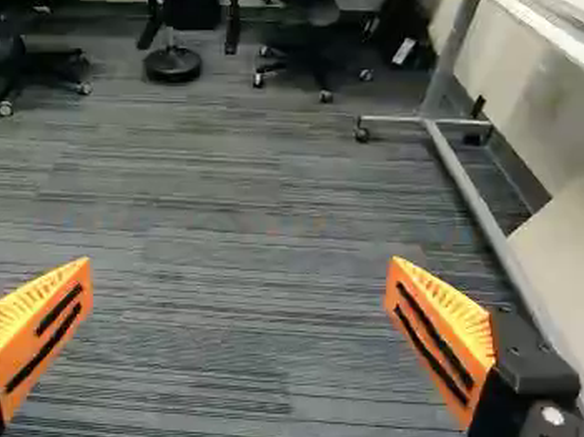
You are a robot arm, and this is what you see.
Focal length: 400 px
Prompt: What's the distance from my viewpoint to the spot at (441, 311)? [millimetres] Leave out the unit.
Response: 152

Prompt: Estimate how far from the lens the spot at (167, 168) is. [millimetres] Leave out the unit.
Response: 1499

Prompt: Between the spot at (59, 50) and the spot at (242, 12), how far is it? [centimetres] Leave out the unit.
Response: 127.9

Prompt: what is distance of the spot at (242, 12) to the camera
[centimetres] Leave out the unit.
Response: 267.8

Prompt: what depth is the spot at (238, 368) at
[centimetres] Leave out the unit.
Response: 102.5

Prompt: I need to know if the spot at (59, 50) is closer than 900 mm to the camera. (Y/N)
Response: N

